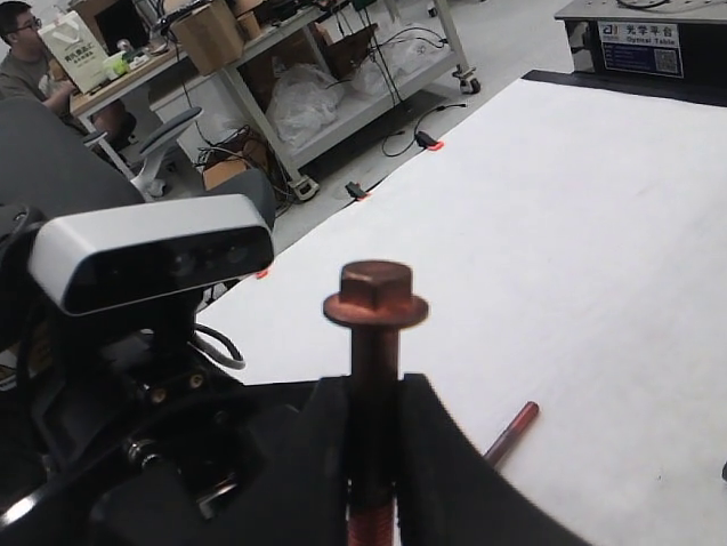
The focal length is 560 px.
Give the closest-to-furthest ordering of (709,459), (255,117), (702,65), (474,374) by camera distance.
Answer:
1. (709,459)
2. (474,374)
3. (702,65)
4. (255,117)

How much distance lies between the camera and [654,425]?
36.3 cm

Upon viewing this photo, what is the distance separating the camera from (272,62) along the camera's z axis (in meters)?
2.593

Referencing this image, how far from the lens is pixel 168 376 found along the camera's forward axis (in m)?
0.192

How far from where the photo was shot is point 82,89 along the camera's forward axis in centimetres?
263.8

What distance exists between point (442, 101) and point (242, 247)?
2.387m

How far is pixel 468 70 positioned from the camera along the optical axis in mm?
2352

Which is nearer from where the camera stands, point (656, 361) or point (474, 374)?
point (656, 361)

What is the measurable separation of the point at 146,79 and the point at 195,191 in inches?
23.05

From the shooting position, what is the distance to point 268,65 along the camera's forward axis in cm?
258.4

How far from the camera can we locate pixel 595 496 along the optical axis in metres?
0.350

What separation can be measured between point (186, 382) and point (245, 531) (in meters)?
0.131

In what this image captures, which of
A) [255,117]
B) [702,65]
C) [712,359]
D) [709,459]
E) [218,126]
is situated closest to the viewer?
[709,459]

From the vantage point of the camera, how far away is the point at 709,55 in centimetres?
60.7

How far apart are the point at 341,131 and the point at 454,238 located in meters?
1.839

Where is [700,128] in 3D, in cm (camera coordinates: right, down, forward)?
(33.1, -14.2, 54.5)

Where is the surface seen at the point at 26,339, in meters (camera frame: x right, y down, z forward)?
(-0.117, 0.023, 0.199)

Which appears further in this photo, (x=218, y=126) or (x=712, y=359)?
(x=218, y=126)

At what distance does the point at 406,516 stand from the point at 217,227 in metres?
0.125

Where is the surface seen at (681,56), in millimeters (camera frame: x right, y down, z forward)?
(369, -250, 637)

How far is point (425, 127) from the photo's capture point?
2.325 m

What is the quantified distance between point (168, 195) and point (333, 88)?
1.123m

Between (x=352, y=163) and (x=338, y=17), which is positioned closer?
(x=352, y=163)
